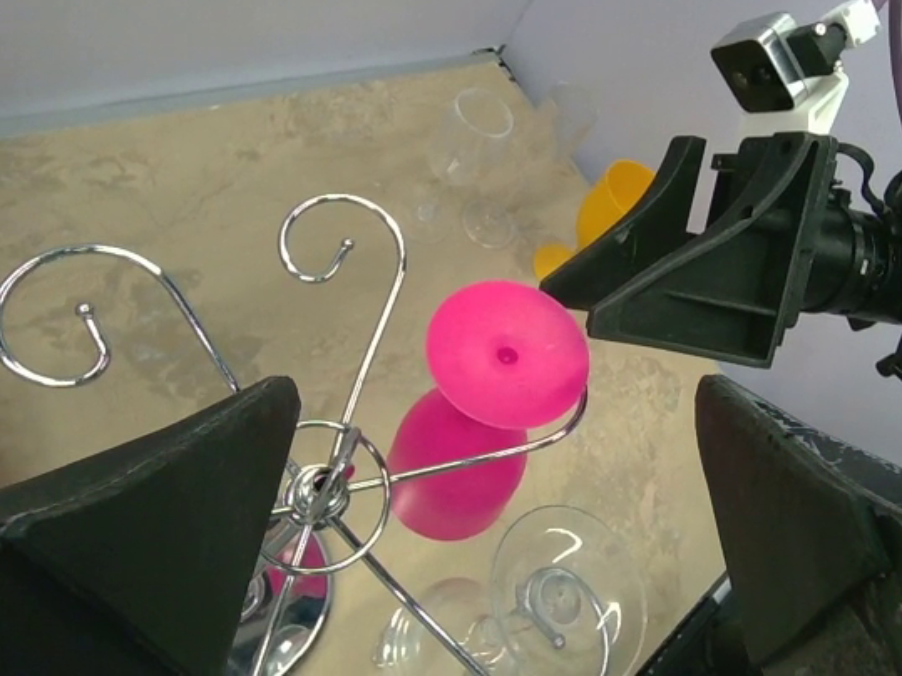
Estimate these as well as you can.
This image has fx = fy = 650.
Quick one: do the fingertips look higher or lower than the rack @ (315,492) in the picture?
The fingertips are higher in the picture.
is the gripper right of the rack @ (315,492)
yep
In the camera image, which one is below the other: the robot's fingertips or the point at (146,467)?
The point at (146,467) appears below the robot's fingertips in the camera image.
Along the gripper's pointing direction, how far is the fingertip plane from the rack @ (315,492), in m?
Close to 0.020 m.
